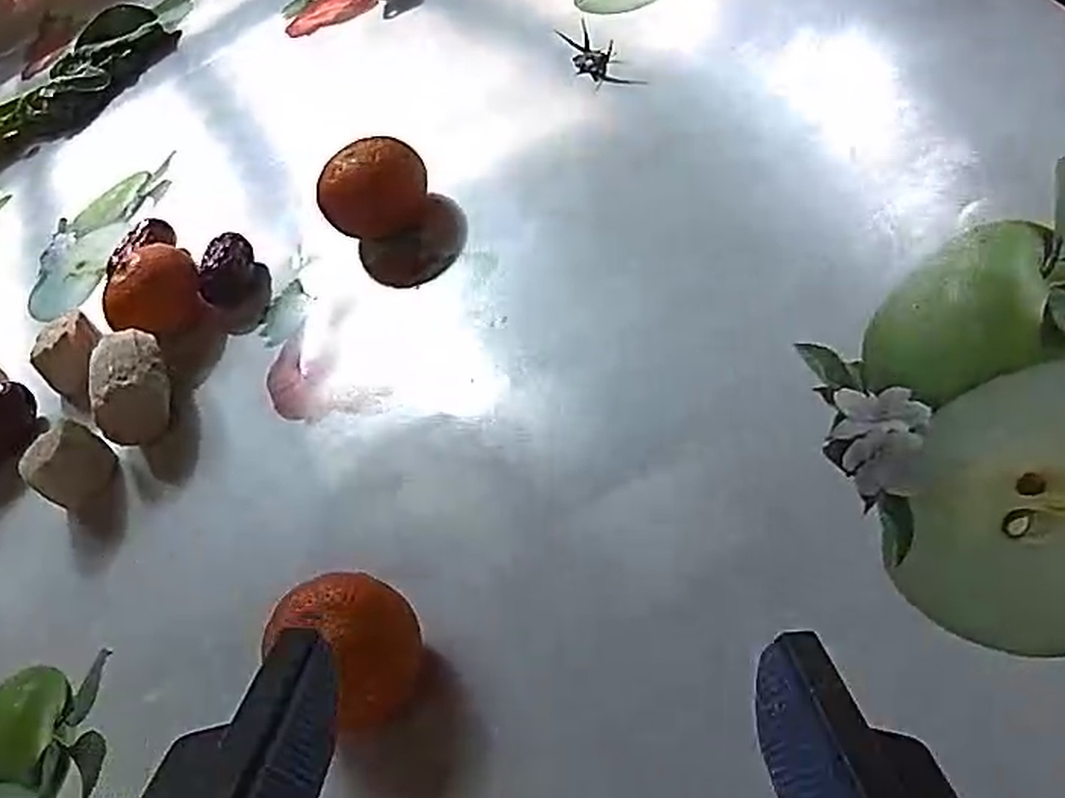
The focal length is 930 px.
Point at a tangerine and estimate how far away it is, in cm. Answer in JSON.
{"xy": [367, 627], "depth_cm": 16.9}
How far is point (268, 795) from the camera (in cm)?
8.7
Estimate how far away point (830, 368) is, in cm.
18.6
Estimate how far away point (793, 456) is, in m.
0.178
